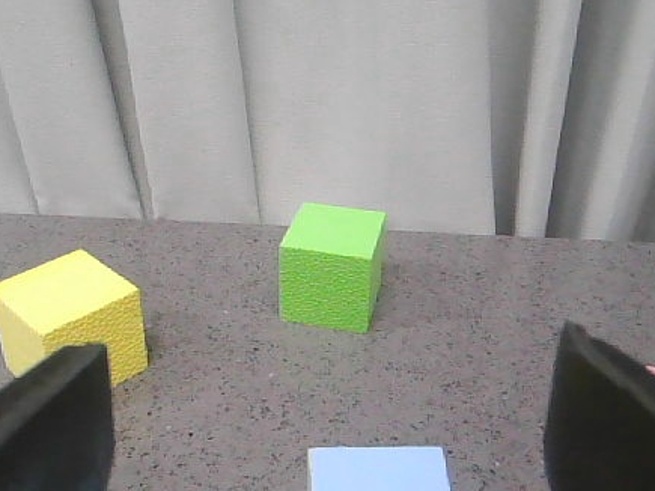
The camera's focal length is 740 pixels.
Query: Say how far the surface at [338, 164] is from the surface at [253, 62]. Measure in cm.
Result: 10.5 cm.
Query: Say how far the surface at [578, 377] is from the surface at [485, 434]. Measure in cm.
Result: 33.9 cm.
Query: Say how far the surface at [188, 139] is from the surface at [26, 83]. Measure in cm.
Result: 12.5 cm.
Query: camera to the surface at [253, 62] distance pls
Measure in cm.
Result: 55.6 cm.
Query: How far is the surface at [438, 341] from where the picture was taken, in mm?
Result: 491 mm.
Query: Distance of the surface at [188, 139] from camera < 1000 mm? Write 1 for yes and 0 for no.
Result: 1
